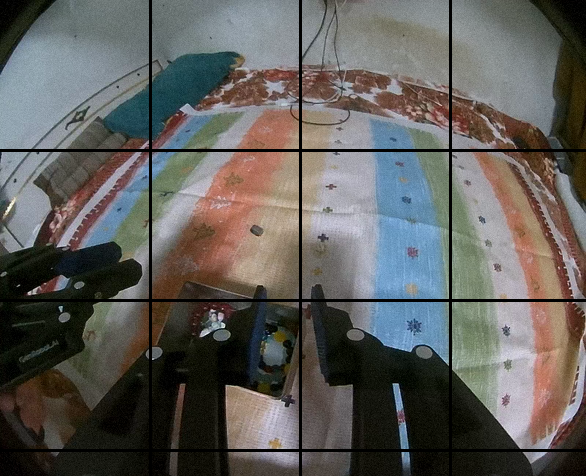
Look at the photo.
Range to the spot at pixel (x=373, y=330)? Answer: 0.245 meters
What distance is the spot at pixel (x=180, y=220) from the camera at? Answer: 0.367 meters
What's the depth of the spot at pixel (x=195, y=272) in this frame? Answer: 0.303 meters
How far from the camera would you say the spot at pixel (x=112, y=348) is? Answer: 0.224 meters
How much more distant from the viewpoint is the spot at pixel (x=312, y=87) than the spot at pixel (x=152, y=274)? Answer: 0.384 meters
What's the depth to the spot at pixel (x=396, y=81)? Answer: 0.657 meters
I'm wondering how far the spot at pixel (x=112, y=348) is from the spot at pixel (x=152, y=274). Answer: 0.138 meters
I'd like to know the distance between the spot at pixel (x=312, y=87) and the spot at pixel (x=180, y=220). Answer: 0.669 meters
